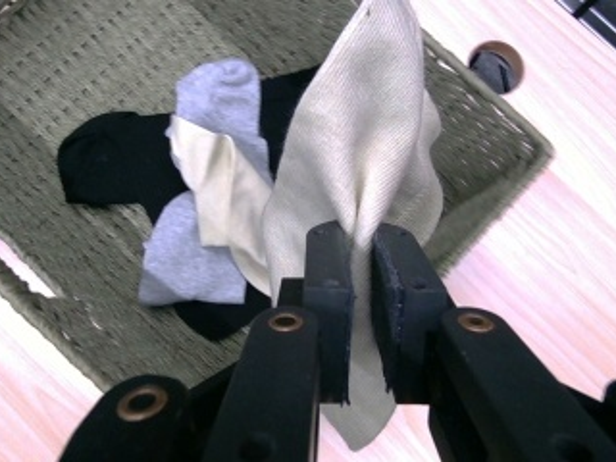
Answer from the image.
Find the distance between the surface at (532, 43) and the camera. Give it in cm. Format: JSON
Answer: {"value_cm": 35.8}
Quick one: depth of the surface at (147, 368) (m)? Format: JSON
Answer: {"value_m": 0.265}
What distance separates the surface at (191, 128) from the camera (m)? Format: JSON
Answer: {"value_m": 0.279}
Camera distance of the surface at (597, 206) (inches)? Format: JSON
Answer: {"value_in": 13.6}
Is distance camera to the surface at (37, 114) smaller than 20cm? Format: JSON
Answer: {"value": false}
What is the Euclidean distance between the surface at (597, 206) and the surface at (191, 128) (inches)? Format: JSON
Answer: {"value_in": 13.1}
